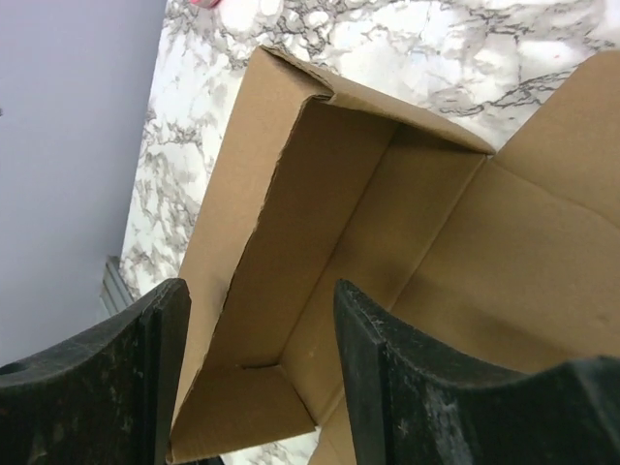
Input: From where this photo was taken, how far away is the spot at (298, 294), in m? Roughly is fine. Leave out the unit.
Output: 0.25
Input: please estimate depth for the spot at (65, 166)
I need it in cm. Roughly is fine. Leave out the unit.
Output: 54
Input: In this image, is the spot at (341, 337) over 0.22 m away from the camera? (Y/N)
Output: N
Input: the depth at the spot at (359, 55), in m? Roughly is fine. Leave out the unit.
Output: 0.24
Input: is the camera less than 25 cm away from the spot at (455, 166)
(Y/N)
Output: Y
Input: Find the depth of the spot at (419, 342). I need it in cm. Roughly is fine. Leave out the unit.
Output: 9
